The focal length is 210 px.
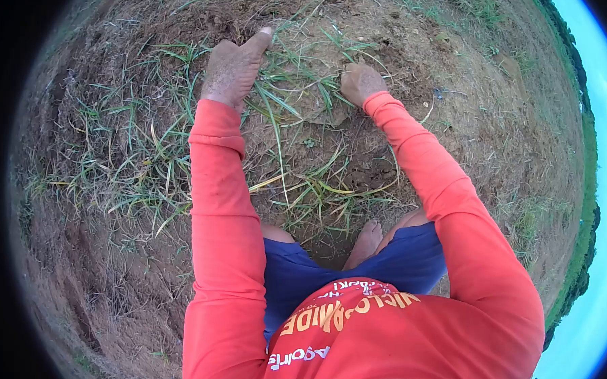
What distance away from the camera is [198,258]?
234 mm

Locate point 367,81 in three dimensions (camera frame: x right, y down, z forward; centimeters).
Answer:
(12.3, -21.7, 36.3)

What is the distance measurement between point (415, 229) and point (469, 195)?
17.4 cm

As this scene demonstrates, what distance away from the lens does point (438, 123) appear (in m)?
0.530

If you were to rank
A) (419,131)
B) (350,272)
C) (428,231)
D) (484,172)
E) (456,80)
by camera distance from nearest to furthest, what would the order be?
(419,131)
(428,231)
(350,272)
(456,80)
(484,172)

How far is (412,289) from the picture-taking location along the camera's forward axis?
0.424 m

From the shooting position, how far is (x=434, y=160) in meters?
0.286

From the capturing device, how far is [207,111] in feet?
0.644

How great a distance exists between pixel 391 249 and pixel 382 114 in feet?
0.948

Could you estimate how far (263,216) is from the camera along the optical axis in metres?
0.630

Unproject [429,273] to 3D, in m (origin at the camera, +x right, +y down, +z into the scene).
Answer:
(0.294, 0.201, 0.398)

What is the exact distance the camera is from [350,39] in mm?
428

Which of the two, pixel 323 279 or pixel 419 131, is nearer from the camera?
pixel 419 131

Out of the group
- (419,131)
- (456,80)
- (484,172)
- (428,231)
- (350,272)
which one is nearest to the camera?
(419,131)

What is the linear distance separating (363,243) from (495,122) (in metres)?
0.746

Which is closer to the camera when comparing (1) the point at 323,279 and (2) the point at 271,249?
(2) the point at 271,249

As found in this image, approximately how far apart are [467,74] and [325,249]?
847 mm

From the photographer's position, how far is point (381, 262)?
431 millimetres

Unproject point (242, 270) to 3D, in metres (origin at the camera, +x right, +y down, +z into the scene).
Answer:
(-0.079, 0.102, 0.241)

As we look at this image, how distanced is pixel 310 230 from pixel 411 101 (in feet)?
1.657

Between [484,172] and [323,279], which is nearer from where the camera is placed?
[323,279]

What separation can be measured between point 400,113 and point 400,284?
1.281 ft

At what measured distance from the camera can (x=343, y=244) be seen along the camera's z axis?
695mm
